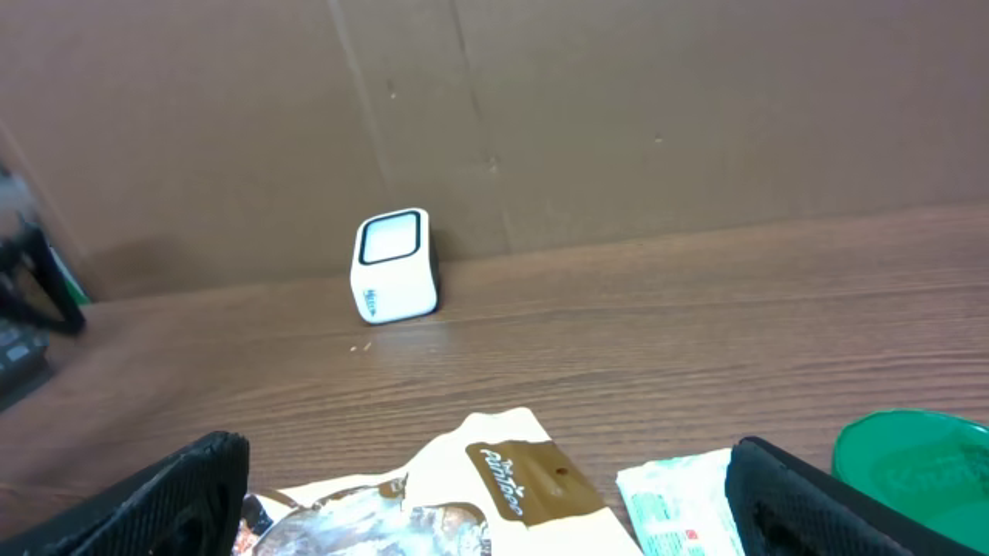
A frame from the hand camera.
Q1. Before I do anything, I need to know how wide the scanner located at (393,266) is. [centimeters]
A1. 9.5 cm

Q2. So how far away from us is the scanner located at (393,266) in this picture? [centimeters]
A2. 53.7 cm

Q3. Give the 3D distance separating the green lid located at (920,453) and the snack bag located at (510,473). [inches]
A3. 7.6 in

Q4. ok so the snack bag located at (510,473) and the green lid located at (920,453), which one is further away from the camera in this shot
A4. the snack bag

